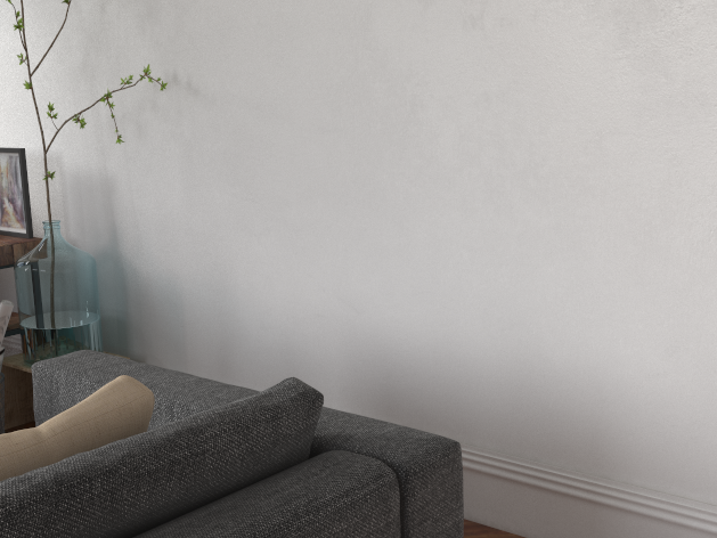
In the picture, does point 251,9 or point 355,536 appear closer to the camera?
point 355,536

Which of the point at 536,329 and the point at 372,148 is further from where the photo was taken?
the point at 372,148

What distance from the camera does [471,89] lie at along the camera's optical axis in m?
2.94

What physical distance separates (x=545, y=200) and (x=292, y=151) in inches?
37.2

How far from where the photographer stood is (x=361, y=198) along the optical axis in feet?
10.7

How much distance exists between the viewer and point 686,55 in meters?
2.55

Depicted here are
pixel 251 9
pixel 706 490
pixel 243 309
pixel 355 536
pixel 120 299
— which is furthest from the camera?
pixel 120 299

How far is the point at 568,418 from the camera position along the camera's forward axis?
2905 millimetres

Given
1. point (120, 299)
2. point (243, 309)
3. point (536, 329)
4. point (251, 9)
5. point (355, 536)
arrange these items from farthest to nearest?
point (120, 299)
point (243, 309)
point (251, 9)
point (536, 329)
point (355, 536)

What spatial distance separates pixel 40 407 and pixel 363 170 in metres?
1.25

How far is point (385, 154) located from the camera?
316 cm

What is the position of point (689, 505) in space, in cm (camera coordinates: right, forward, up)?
(87, 270, -63)

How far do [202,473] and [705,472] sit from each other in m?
1.55

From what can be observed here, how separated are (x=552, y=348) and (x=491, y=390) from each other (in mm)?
253

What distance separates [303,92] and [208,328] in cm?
101

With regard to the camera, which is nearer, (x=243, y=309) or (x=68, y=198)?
(x=243, y=309)

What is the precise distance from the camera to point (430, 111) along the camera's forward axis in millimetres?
3038

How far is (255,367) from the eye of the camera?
3.68m

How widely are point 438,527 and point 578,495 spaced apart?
1.05 metres

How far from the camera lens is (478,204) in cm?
298

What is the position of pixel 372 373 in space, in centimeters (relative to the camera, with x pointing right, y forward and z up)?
(4, 333, -35)

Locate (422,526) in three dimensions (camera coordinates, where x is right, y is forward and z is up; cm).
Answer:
(12, 192, -49)

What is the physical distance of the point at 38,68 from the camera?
422cm
